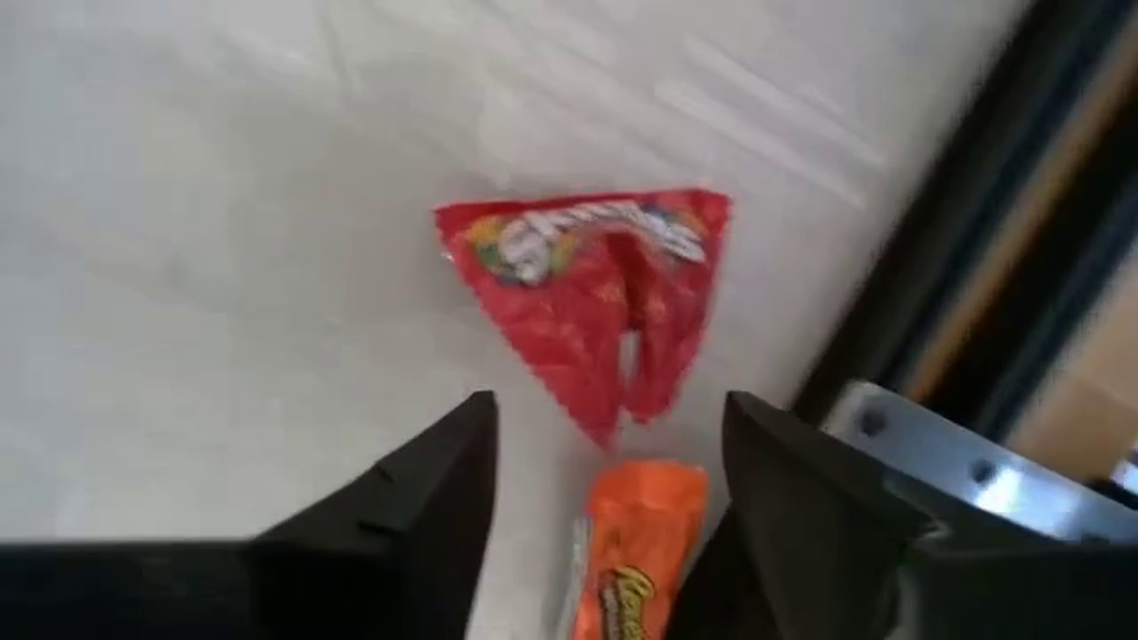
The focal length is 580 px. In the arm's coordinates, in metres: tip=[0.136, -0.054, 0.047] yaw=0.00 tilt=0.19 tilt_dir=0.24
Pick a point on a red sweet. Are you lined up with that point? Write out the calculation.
Red sweet: at (596, 294)
Spot straight below the gripper: (582, 349)
Gap right in the picture ≈ 0.003 m
Gap up in the picture ≈ 0.014 m
Picture right, in the arm's axes = (cos(yaw), sin(yaw)) = (cos(0.00), sin(0.00)) = (1.000, 0.000)
Picture up, in the arm's axes = (-sin(yaw), cos(yaw)) = (0.000, 1.000)
Move = gap right × picture right + gap up × picture up = 0.003 × (1.000, 0.000) + 0.014 × (0.000, 1.000) = (0.003, 0.014) m
Goal = tip + move = (0.136, -0.054) + (0.003, 0.014) = (0.139, -0.040) m
Distance to move = √(0.003² + 0.014²) = 0.014 m
Lined up (within 0.02 m)? 0.014 < 0.02, so yes
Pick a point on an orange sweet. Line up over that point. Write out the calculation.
Orange sweet: at (635, 569)
Spot straight below the gripper: (582, 349)
Gap right in the picture ≈ 0.018 m
Gap up in the picture ≈ -0.075 m
Picture right, in the arm's axes = (cos(yaw), sin(yaw)) = (cos(0.00), sin(0.00)) = (1.000, 0.000)
Picture up, in the arm's axes = (-sin(yaw), cos(yaw)) = (0.000, 1.000)
Move = gap right × picture right + gap up × picture up = 0.018 × (1.000, 0.000) + (-0.075) × (0.000, 1.000) = (0.018, -0.075) m
Goal = tip + move = (0.136, -0.054) + (0.018, -0.075) = (0.154, -0.129) m
Distance to move = √(0.018² + (-0.075)²) = 0.077 m
Lined up before moving (within 0.02 m)? 0.077 ≥ 0.02, so no
